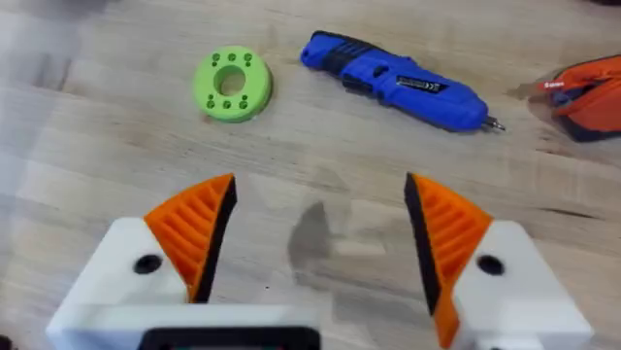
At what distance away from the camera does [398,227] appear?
1.239ft

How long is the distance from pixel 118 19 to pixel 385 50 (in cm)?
34.1

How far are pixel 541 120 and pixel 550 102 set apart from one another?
0.02 meters

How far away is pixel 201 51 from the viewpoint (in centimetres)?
43.6

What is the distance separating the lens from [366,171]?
39.1cm

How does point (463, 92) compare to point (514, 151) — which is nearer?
point (463, 92)

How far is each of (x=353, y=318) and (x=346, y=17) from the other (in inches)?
13.36

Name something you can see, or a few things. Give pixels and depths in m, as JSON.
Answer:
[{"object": "blue screwdriver", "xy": [394, 80], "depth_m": 0.359}, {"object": "lime-green disc", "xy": [231, 85], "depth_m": 0.423}]

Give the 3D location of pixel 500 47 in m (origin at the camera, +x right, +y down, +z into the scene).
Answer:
(0.208, -0.138, 0.398)

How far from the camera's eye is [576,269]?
35.3cm

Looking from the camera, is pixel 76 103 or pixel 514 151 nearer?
pixel 514 151

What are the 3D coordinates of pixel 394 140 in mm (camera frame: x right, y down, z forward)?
(88, -32, 393)

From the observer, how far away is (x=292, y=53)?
0.42 m

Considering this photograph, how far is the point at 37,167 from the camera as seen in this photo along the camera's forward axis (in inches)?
17.07

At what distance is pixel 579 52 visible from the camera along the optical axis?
388mm

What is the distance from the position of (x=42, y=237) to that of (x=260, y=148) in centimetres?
28.0

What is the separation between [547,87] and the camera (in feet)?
1.12

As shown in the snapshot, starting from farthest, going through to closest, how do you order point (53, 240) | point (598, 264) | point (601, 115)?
point (53, 240)
point (598, 264)
point (601, 115)
